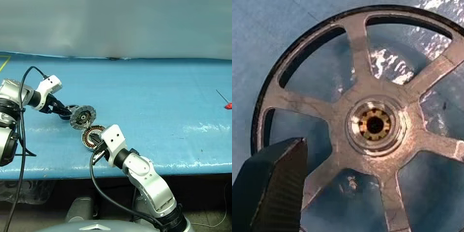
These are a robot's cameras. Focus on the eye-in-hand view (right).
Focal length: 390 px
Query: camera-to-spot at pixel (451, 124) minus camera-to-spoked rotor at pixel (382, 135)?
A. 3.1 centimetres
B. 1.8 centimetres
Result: A. 3.1 centimetres
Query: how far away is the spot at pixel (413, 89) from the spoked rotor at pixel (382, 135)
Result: 1.6 centimetres
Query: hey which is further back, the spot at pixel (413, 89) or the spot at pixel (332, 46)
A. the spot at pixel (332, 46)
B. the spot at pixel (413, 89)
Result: A. the spot at pixel (332, 46)
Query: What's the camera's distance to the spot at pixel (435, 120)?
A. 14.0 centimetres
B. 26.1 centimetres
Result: A. 14.0 centimetres
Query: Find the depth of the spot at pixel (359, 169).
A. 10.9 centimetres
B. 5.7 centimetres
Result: A. 10.9 centimetres
